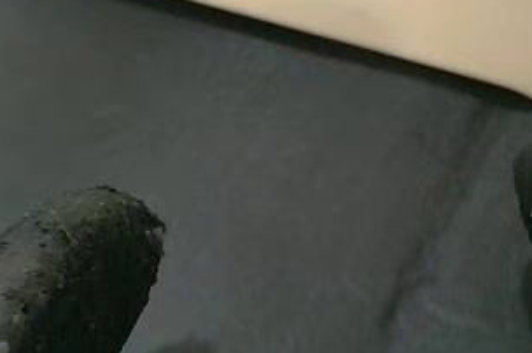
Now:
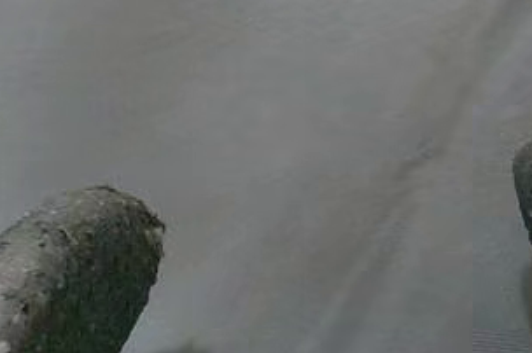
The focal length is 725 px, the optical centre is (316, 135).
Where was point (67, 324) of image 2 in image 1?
on the gripper
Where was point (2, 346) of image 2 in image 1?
on the gripper
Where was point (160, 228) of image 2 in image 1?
on the gripper
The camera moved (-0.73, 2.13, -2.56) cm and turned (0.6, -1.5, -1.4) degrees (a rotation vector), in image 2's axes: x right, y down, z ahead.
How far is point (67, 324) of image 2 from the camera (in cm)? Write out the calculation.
Match in image 1: it moves with the camera, so can't triangulate
Estimated depth: about 7.5 cm
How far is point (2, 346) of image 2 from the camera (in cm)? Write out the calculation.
Match in image 1: it moves with the camera, so can't triangulate
Estimated depth: about 6.5 cm
